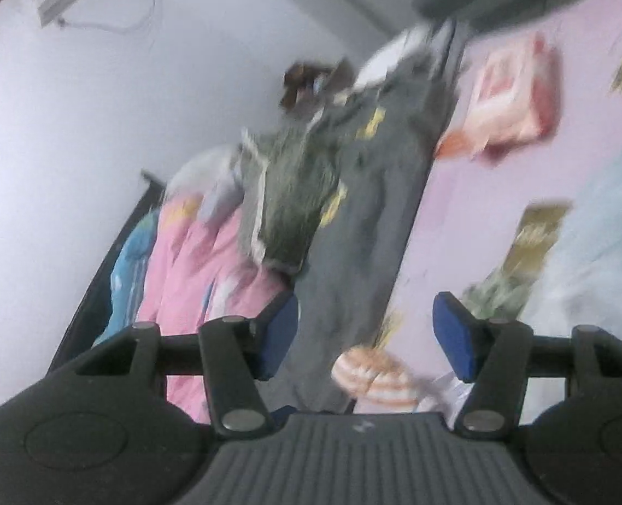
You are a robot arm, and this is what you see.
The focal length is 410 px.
Q1. Determine whether the striped cloth seen at column 374, row 375 is positioned at a distance of less than 52 cm from the camera. True or false?
A1. True

Q2. From where this photo was taken, how far away is point column 56, row 236? (in cm) Roughly is fine. Leave out the unit.
A2. 221

Q3. Let me check the distance from the striped cloth seen at column 374, row 375 to point column 179, row 283. (in cm) Roughly is fine. Leave out the unit.
A3. 62

Q4. Find the distance between point column 201, row 277 and the camera. (in cm) Roughly is fine. Leave out the unit.
A4. 83

Q5. Tell me which of point column 179, row 283 and point column 493, row 291 sits nearer to the lens.
A5. point column 493, row 291

